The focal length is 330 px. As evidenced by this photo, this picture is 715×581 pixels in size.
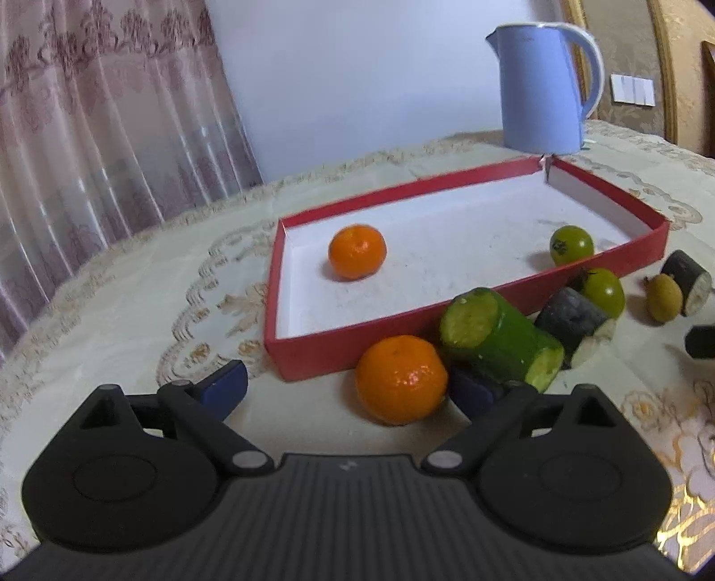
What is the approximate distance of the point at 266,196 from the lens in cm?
53.9

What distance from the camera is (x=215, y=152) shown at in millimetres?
1153

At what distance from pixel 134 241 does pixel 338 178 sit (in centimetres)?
42.6

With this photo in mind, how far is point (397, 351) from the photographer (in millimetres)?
144

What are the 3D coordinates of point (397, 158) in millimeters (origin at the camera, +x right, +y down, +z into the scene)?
(89, -226, 570)

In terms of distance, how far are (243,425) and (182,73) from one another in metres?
1.259

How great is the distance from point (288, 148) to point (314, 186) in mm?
822

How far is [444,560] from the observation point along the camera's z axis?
3.5 cm

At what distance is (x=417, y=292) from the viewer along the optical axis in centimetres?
23.4

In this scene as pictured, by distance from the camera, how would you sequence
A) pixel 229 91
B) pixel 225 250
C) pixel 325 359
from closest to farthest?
pixel 325 359 < pixel 225 250 < pixel 229 91

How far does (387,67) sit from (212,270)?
100.2 cm

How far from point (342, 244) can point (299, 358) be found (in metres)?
0.101

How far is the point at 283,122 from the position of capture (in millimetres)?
1173

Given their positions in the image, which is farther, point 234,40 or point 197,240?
point 234,40

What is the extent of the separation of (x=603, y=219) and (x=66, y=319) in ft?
2.240

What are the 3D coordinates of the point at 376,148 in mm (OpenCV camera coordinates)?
(104, -502, 1166)

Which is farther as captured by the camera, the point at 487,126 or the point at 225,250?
the point at 487,126

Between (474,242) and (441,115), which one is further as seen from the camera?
(441,115)

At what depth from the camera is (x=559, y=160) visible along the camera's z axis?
0.308 meters

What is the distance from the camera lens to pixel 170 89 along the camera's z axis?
3.000ft

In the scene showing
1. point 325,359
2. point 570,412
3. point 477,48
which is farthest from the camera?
point 477,48

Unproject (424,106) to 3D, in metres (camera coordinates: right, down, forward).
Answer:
(0.269, -0.623, 1.030)

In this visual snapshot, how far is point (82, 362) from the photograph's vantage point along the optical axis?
258mm
